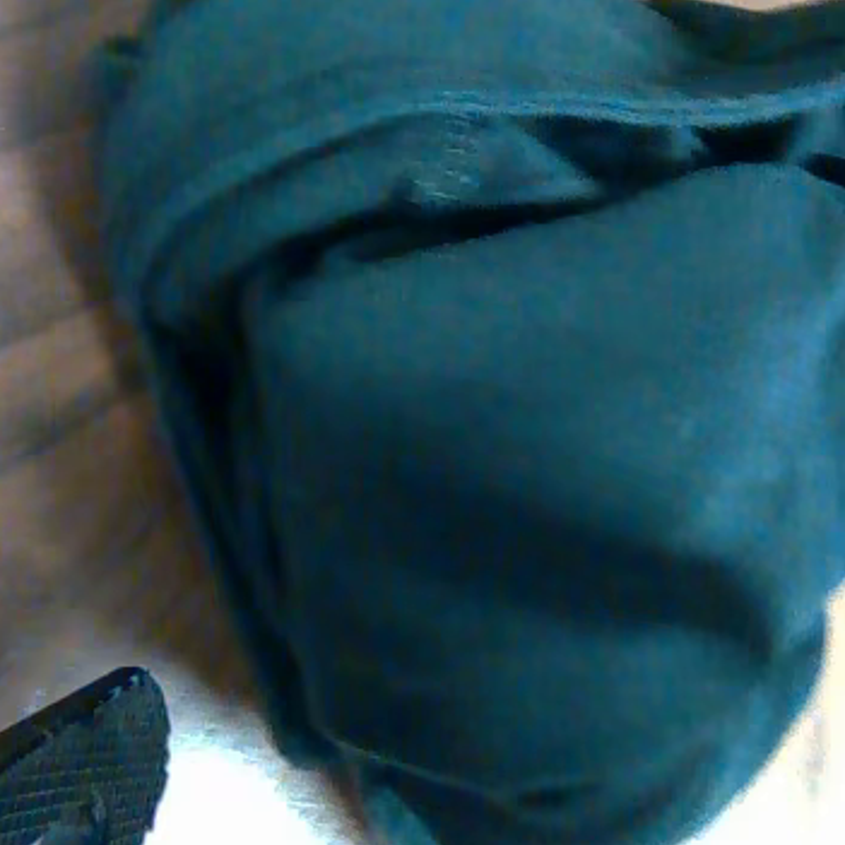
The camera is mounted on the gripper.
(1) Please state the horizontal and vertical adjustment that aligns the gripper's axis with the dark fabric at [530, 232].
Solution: Right 0.002 m, then up 0.052 m
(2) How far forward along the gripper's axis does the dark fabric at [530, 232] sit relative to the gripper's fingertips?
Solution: Roughly 0.023 m
